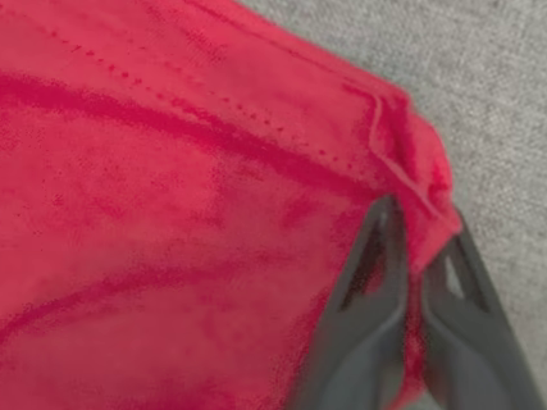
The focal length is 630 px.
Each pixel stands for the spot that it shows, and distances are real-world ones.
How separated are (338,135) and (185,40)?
0.035 m

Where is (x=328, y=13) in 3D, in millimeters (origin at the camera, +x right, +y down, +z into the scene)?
(11, -39, 125)

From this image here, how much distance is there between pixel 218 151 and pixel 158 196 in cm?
1.4

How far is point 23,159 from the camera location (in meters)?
0.128

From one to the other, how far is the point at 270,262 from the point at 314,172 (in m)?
0.019

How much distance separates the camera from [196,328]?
12.4 centimetres

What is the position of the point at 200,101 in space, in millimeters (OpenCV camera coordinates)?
(-14, -20, 124)

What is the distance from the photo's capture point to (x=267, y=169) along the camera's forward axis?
0.404 ft

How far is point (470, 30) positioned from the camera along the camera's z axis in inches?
4.84

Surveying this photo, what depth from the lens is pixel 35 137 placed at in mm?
128

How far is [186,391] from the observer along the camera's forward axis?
124 mm

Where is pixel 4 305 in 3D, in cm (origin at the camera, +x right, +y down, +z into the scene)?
(-4.9, 1.8, 12.8)

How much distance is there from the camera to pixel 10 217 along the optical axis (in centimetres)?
12.8

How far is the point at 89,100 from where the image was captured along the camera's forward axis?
127 mm

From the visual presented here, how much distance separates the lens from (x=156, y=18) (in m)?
0.126

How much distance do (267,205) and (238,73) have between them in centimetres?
2.6

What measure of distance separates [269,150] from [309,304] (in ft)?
0.099

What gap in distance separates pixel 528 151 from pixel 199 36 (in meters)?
0.070
